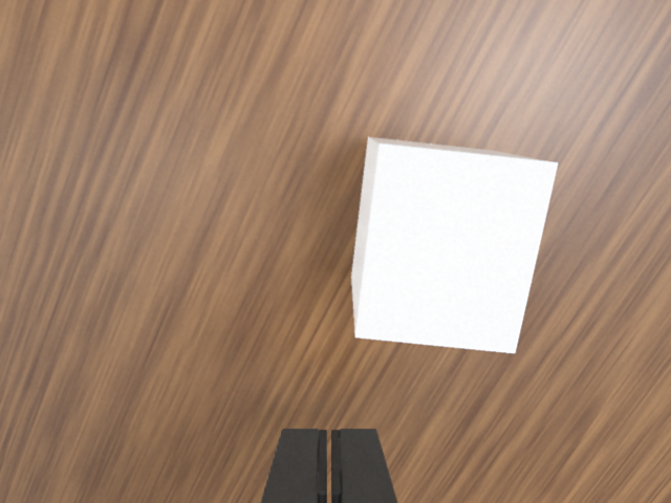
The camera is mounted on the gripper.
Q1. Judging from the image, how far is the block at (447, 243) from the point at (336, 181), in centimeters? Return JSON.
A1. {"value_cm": 4}

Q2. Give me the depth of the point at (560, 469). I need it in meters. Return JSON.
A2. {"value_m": 0.13}

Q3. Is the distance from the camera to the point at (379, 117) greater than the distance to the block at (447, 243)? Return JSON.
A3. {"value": true}

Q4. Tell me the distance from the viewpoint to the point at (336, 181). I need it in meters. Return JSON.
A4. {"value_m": 0.11}

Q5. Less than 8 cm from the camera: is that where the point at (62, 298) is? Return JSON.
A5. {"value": false}

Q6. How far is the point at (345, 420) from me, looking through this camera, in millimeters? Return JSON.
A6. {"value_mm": 127}

